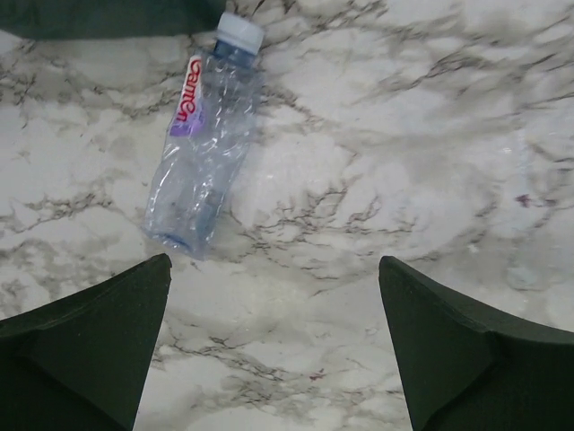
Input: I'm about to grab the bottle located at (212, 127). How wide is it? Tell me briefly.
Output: The bottle located at (212, 127): about 6.0 centimeters.
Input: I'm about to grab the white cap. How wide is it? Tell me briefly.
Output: The white cap: about 1.8 centimeters.
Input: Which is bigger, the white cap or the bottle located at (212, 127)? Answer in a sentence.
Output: That's the bottle.
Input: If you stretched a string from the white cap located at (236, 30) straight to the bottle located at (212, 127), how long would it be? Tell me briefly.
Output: Around 7.2 centimeters, point to point.
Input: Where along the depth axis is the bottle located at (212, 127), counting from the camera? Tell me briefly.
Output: Maybe 27.5 centimeters.
